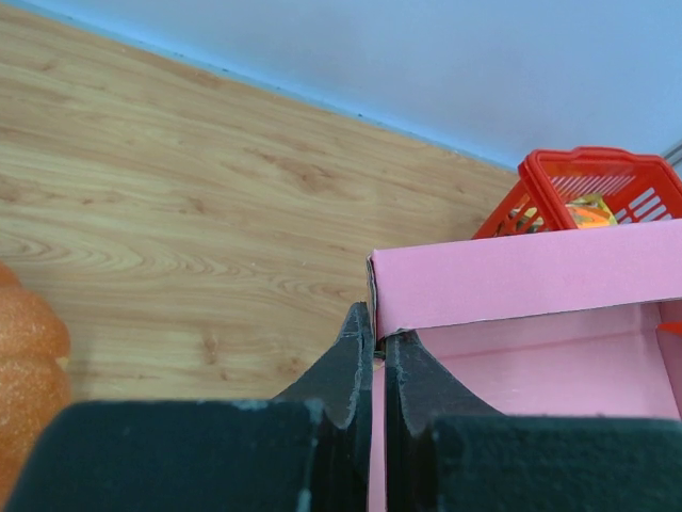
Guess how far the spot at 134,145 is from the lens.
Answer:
~22.9 inches
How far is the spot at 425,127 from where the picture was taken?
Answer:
~32.4 inches
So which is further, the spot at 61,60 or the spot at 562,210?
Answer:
the spot at 61,60
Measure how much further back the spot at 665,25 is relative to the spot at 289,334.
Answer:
~4.6 inches
